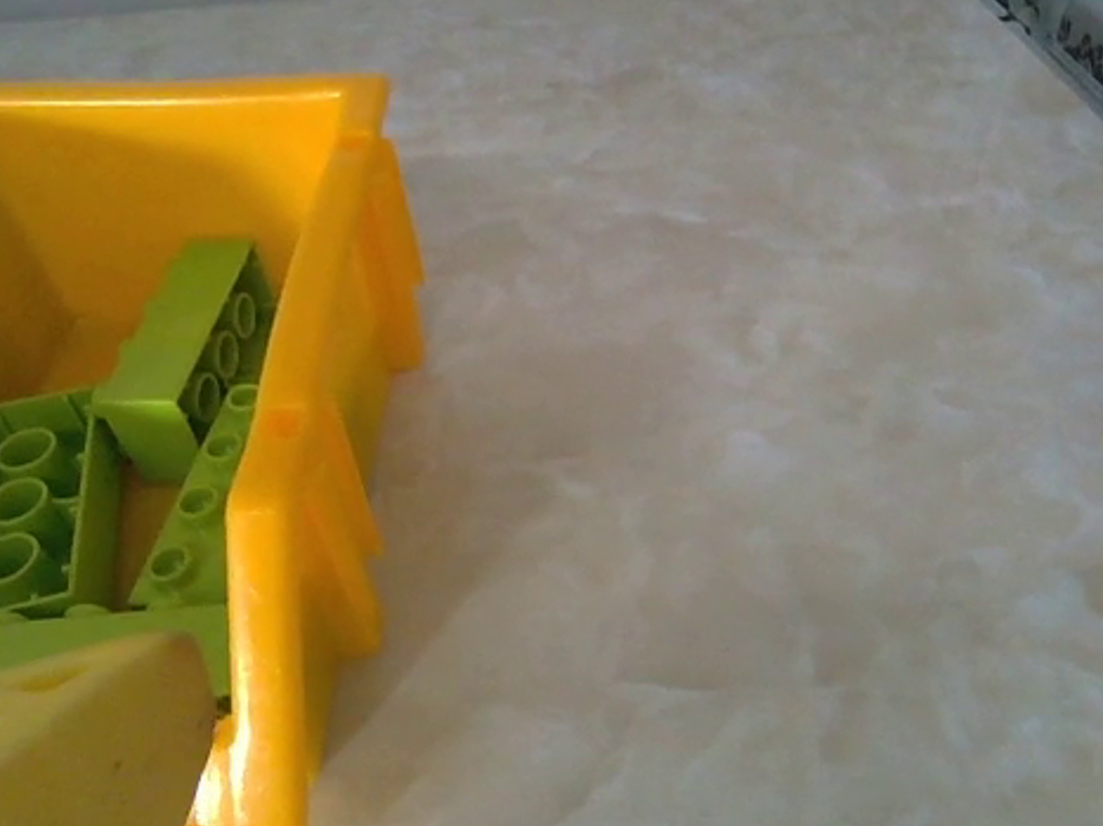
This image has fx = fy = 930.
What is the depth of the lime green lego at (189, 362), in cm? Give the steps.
Physical size ≈ 6.6 cm
Edges: (131, 459), (254, 255)
Size in the image = √((254 − 131)² + (459 − 255)²) = 238 px
Depth = focal length × physical size ÷ size in the image = 930 × 6.6 ÷ 238 = 25.8 cm
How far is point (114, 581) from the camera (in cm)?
21.6
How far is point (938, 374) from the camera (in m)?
0.276
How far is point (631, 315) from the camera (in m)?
0.294
